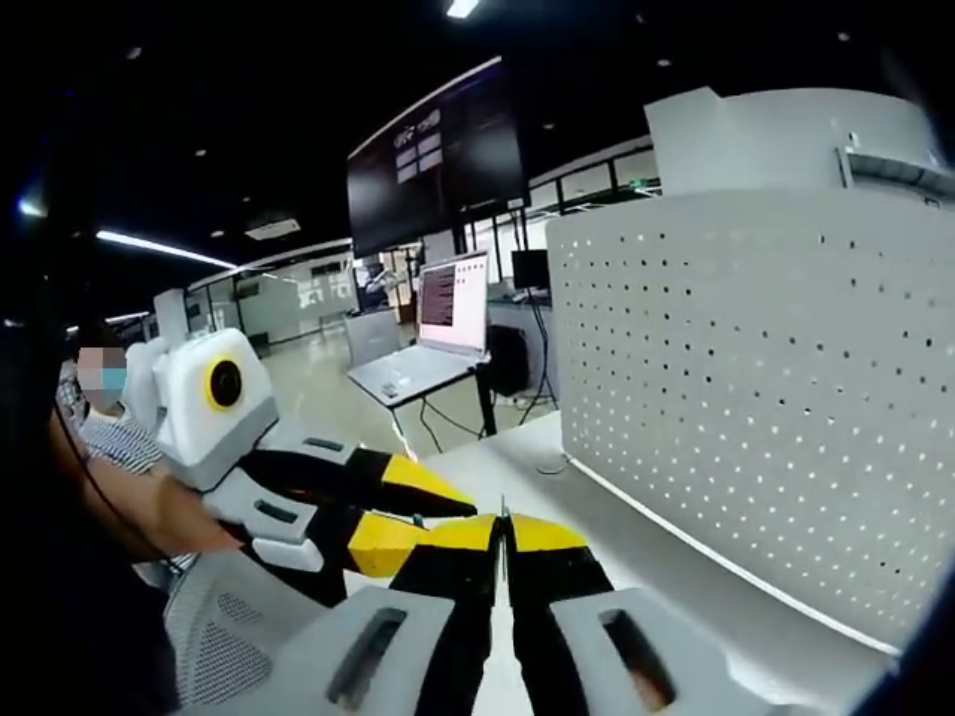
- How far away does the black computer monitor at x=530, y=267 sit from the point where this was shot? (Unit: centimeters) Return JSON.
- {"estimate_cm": 277.8}
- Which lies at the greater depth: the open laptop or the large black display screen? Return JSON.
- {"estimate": "open laptop"}
